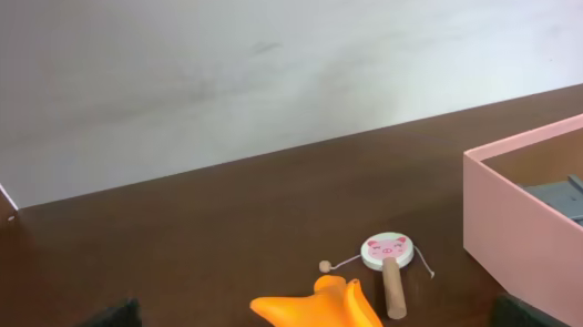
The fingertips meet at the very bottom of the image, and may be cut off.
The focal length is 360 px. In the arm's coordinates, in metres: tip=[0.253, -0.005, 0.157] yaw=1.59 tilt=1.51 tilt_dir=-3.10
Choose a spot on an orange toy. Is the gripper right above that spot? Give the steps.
Orange toy: at (327, 324)
Spot straight below the gripper: below the picture
Error right in the picture ~ -0.017 m
Error up in the picture ~ 0.085 m
Picture right, in the arm's axes = (cos(yaw), sin(yaw)) = (cos(1.59), sin(1.59)) = (-0.019, 1.000)
Picture up, in the arm's axes = (-sin(yaw), cos(yaw)) = (-1.000, -0.019)
Move = error right * picture right + error up * picture up = -0.017 * (-0.019, 1.000) + 0.085 * (-1.000, -0.019) = (-0.085, -0.019) m
Target = tip + move = (0.253, -0.005) + (-0.085, -0.019) = (0.168, -0.024) m
Length of the move = sqrt((-0.085)**2 + (-0.019)**2) = 0.087 m
Lined up (within 0.02 m)? 0.087 >= 0.02, so no
